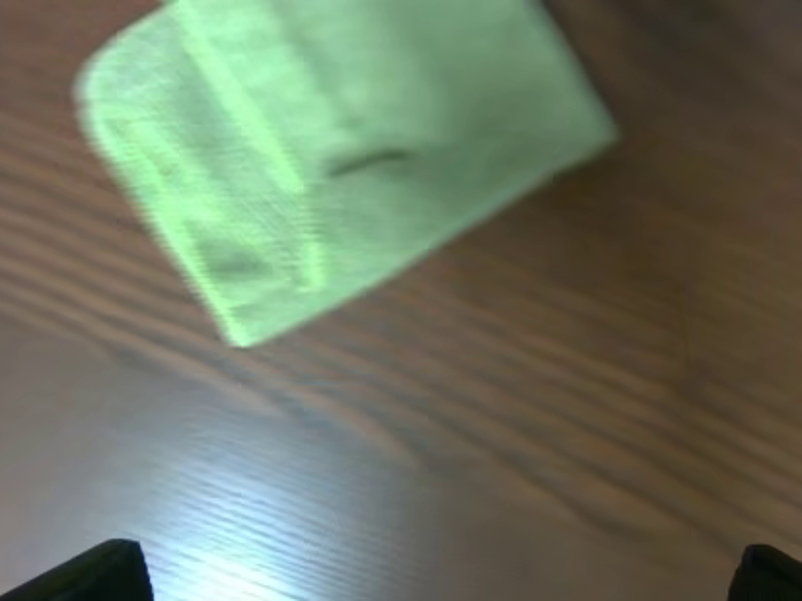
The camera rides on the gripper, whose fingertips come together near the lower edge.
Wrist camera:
From the fingertips, the distance to the green cloth at (318, 129) comes to 0.180 metres.
